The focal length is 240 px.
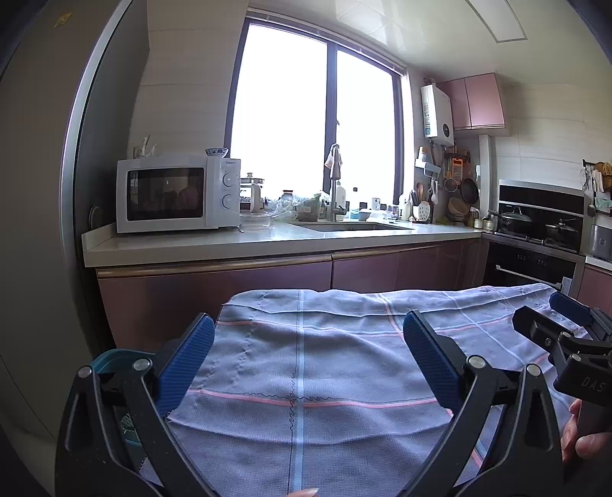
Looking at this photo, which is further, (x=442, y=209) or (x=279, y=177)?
(x=442, y=209)

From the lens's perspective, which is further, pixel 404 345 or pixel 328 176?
pixel 328 176

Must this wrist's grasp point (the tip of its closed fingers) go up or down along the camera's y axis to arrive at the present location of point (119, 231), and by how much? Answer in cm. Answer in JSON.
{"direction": "up", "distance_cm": 8.6}

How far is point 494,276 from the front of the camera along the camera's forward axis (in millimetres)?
1301

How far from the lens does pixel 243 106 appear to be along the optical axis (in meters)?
1.167

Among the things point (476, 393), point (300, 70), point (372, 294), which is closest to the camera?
point (476, 393)

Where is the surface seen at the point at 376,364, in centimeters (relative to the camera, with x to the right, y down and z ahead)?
(8.9, 15.4, 27.2)

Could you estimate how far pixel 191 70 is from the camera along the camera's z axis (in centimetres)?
85.2

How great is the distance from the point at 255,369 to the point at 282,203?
1067mm

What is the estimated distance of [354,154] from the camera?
63.24 inches

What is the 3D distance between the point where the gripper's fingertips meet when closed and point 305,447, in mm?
141

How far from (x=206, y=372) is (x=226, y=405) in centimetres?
6.3

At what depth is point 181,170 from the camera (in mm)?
662

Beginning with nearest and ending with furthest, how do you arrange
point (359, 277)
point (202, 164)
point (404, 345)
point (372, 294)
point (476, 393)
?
1. point (476, 393)
2. point (404, 345)
3. point (372, 294)
4. point (202, 164)
5. point (359, 277)

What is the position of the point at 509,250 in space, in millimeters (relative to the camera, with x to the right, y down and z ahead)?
(1414, 30, 1206)

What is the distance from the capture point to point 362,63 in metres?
1.481

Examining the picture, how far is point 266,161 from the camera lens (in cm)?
130.4

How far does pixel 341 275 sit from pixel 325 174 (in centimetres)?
90.3

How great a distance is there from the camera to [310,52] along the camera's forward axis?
4.123 feet

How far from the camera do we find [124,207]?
1.949 ft

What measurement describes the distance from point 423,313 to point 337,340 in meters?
0.200

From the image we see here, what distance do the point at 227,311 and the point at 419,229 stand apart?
3.984ft

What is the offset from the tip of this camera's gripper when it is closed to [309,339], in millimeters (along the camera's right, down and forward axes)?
(2, 96, 185)

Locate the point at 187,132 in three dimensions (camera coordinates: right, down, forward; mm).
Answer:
(-592, -557, 939)

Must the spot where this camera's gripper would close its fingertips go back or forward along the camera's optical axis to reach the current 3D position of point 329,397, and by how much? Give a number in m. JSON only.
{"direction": "forward", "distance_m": 0.078}

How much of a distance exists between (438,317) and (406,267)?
0.616m

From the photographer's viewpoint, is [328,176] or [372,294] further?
[328,176]
